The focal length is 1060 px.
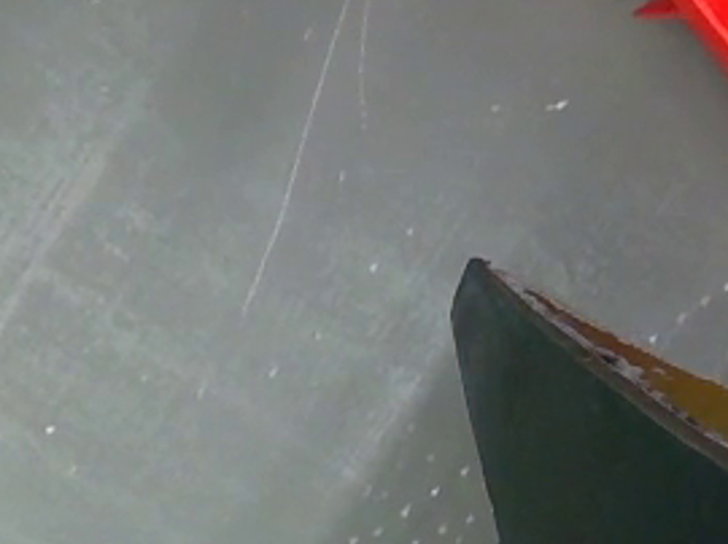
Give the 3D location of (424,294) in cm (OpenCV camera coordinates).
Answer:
(1.8, 0.7, 35.6)

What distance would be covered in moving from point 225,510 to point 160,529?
23mm

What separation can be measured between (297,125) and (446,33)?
0.055 m

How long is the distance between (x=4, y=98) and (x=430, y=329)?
0.522 feet

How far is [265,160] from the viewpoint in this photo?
343 mm

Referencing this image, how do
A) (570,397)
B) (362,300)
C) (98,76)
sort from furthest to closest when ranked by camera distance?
(362,300) → (98,76) → (570,397)

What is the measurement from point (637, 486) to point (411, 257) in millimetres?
251

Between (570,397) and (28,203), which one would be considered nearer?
(570,397)

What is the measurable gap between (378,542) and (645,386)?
278 mm

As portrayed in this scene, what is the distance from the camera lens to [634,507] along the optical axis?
0.104 meters

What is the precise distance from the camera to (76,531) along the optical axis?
365 mm

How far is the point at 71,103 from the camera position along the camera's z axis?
333 mm

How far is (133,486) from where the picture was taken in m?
0.363

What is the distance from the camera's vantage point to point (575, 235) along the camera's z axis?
14.00 inches

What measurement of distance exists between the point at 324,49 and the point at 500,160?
0.217 feet

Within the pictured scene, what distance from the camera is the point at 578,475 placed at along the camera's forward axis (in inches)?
4.60

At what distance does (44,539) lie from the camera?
0.365 m

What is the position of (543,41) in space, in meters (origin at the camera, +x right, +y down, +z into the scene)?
(0.056, -0.073, 0.342)

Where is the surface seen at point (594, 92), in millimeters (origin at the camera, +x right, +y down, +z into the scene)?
(71, -57, 346)

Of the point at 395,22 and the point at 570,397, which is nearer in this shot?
the point at 570,397

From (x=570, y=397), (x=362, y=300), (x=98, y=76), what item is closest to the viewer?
(x=570, y=397)

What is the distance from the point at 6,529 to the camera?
36.3 cm

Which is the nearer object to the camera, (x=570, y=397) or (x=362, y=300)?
(x=570, y=397)
